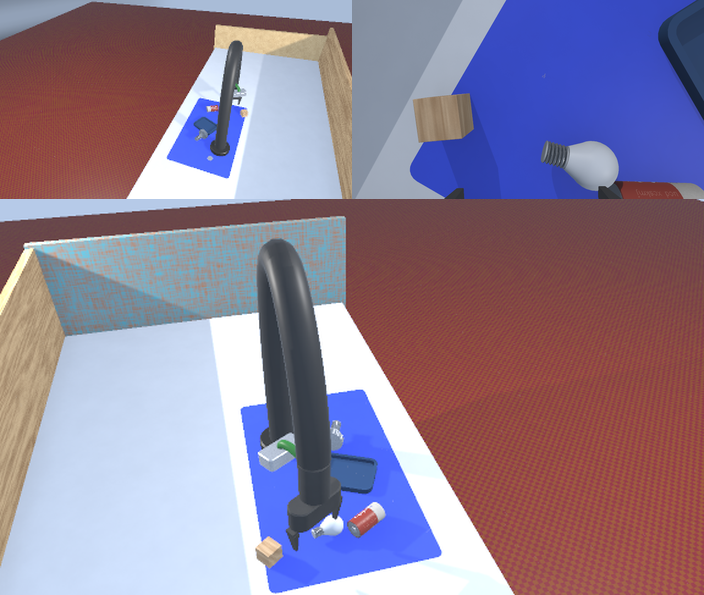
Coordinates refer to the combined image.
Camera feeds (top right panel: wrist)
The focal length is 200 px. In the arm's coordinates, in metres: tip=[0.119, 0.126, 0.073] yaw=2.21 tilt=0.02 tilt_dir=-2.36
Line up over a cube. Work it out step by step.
Cube: pixel (443, 117)
Going straight down, the gripper lands at: (530, 164)
Error right in the picture ≈ -0.057 m
Error up in the picture ≈ 0.046 m
Picture right, in the arm's axes = (cos(yaw), sin(yaw)) = (cos(2.21), sin(2.21)) = (-0.597, 0.803)
Picture up, in the arm's axes = (-sin(yaw), cos(yaw)) = (-0.803, -0.597)
Move = error right · picture right + error up · picture up = -0.057 · (-0.597, 0.803) + 0.046 · (-0.803, -0.597) = (-0.003, -0.073) m
Goal = tip + move = (0.119, 0.126) + (-0.003, -0.073) = (0.116, 0.053) m
Length of the move = √((-0.003)² + (-0.073)²) = 0.073 m
Already lined up (within 0.02 m)? 0.073 ≥ 0.02, so no
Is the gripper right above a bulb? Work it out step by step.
Bulb: pixel (584, 162)
Going straight down, the gripper lands at: (530, 164)
Error right in the picture ≈ 0.037 m
Error up in the picture ≈ 0.013 m
Picture right, in the arm's axes = (cos(yaw), sin(yaw)) = (cos(2.21), sin(2.21)) = (-0.597, 0.803)
Picture up, in the arm's axes = (-sin(yaw), cos(yaw)) = (-0.803, -0.597)
Move = error right · picture right + error up · picture up = 0.037 · (-0.597, 0.803) + 0.013 · (-0.803, -0.597) = (-0.033, 0.022) m
Goal = tip + move = (0.119, 0.126) + (-0.033, 0.022) = (0.086, 0.148) m
Length of the move = √((-0.033)² + 0.022²) = 0.040 m
Lined up (within 0.02 m)? 0.040 ≥ 0.02, so no
